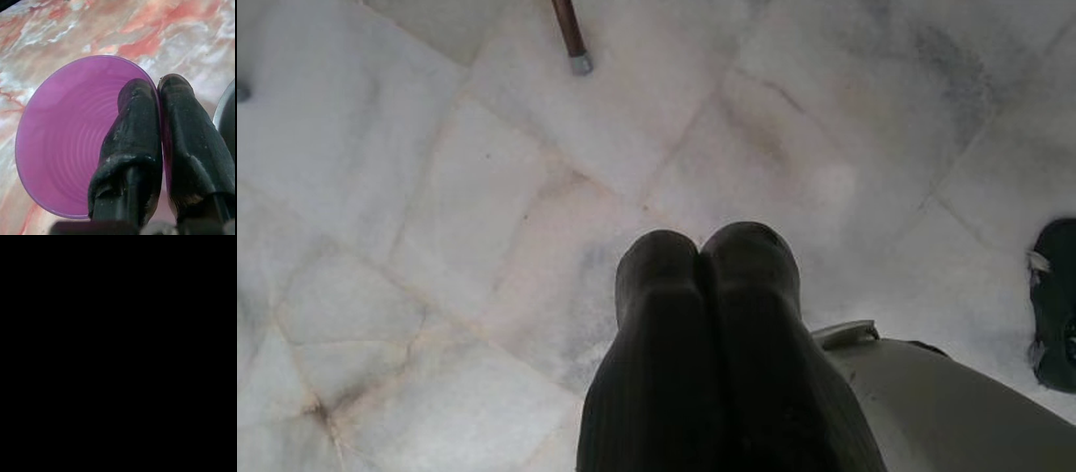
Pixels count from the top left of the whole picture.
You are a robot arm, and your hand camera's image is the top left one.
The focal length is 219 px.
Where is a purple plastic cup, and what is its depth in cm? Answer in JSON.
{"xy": [67, 132], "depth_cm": 13.3}
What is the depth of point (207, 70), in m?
0.233
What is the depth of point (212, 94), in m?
0.213
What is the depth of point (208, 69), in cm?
23.3
